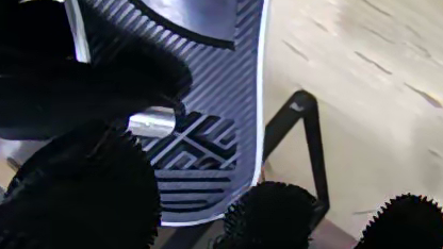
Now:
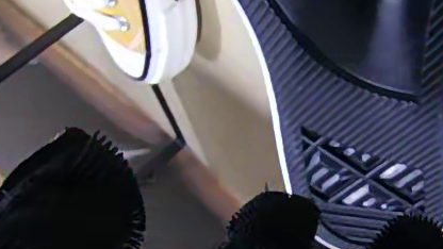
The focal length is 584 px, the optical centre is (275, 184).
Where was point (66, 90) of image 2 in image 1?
hidden
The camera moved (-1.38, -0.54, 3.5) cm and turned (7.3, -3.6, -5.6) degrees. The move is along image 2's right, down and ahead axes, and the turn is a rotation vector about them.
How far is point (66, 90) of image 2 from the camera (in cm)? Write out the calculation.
Match in image 1: hidden, so can't triangulate
Depth ~ 67.2 cm
